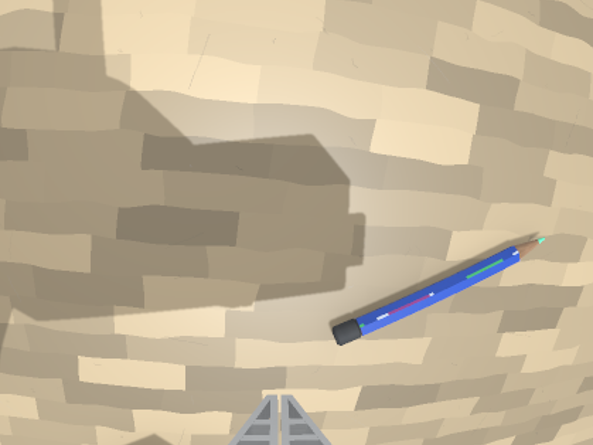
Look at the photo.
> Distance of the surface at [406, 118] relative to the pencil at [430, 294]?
7.2 centimetres
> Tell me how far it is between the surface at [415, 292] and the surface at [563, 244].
8.7 centimetres
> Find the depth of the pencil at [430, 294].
18.1 centimetres
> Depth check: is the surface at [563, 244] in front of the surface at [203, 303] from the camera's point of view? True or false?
false
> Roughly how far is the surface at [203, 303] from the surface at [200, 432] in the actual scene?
6.9 centimetres
